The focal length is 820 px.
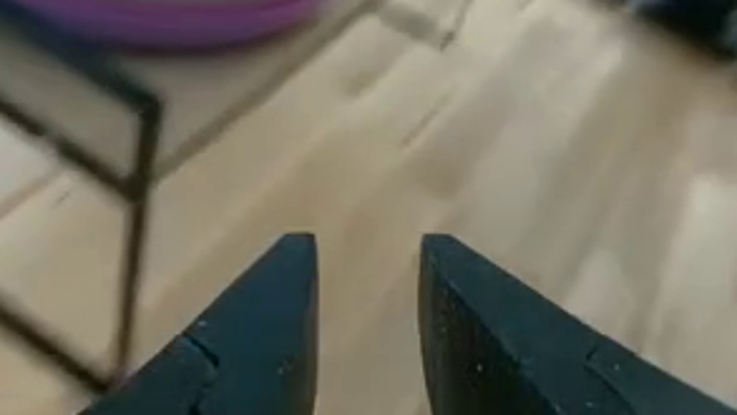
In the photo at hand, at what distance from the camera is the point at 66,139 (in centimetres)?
25.5

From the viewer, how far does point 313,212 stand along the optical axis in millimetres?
475

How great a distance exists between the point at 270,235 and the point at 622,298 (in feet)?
0.69

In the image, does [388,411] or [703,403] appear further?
[388,411]

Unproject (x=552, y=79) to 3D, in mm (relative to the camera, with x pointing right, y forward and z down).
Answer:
(142, 643, -101)

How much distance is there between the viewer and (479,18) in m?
0.68

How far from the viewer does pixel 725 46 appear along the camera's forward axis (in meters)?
0.75

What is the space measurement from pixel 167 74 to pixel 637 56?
0.52 metres

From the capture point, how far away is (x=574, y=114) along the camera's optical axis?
2.029 feet

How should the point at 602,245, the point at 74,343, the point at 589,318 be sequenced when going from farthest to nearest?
the point at 602,245 > the point at 589,318 > the point at 74,343

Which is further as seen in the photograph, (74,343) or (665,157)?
(665,157)

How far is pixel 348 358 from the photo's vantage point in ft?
1.36

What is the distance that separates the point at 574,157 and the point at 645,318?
5.26 inches

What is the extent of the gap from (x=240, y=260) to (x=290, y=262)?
1.140 feet

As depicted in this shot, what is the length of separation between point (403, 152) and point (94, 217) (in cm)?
20.4

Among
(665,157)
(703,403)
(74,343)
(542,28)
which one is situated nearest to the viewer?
(703,403)

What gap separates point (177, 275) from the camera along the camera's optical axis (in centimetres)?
41.7

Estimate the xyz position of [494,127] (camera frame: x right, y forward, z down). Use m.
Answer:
(0.087, 0.580, -0.058)

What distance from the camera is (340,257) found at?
457 millimetres

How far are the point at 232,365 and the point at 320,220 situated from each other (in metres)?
0.40

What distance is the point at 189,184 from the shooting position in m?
0.46

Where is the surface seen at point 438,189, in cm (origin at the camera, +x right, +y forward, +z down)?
(4.3, 51.7, -1.2)

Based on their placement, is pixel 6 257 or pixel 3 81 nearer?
pixel 3 81
